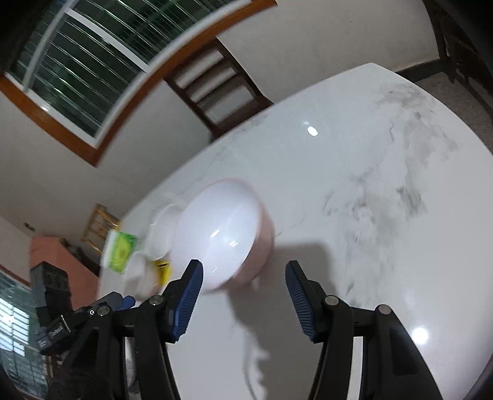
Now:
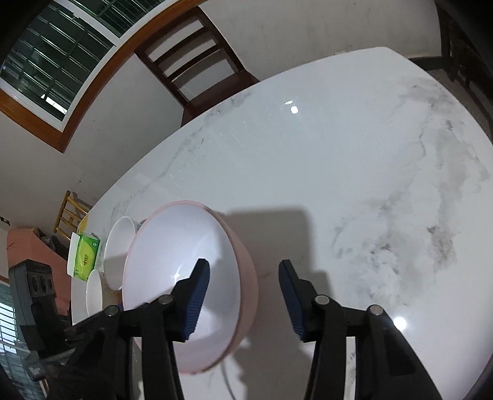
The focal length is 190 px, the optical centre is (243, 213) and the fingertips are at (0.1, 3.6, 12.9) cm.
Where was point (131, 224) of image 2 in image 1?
[176, 211]
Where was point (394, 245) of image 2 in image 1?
[370, 203]
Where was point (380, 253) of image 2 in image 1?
[359, 209]
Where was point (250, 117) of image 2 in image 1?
[267, 132]
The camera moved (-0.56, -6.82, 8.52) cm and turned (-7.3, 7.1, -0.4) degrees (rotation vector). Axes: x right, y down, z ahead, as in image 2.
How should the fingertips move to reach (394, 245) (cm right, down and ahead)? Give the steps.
In image 1: (370, 203)
Lens distortion: too large to triangulate
Depth: about 13.3 cm
Right of the camera: about 14.1 cm
Down from the camera: about 3.0 cm
Offset = (right, down, depth) - fingertips = (14.1, 3.0, 13.3) - (0.1, 3.6, 12.9) = (14.0, -0.6, 0.4) cm
Between the fingers? no
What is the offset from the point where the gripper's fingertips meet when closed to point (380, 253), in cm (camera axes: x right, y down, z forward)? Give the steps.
In image 1: (359, 209)
Lens distortion: too large to triangulate
Depth: about 13.8 cm
Right of the camera: about 12.6 cm
Down from the camera: about 3.7 cm
Offset = (right, down, depth) - fingertips = (12.6, 3.7, 13.8) - (0.1, 3.6, 12.9) = (12.5, 0.1, 0.9) cm
Between the fingers? no
